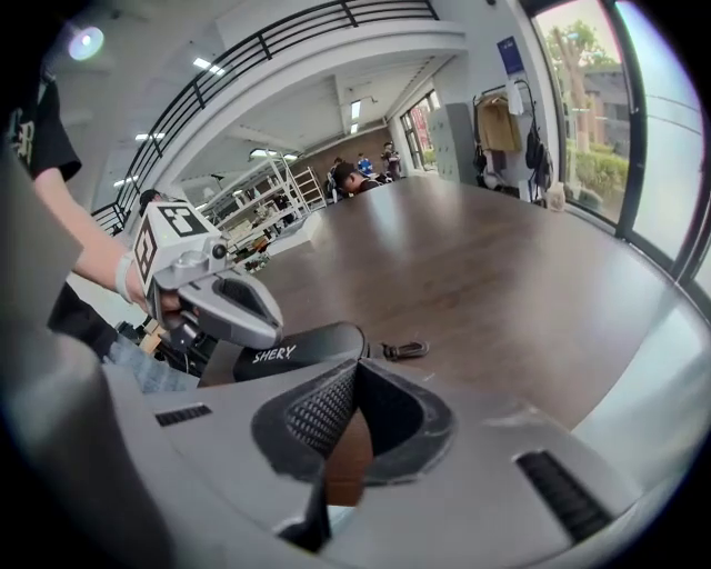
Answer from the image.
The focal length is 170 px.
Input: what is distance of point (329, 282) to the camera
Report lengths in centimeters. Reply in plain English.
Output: It's 32.3cm away.
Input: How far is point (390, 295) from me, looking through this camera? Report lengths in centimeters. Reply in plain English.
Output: 23.8cm from the camera.
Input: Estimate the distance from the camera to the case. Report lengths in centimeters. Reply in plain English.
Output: I'd estimate 13.2cm.
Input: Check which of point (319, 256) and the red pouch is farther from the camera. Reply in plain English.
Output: I can't find the red pouch in this picture.
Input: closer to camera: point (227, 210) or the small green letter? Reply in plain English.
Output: This photo doesn't show any small green letter.
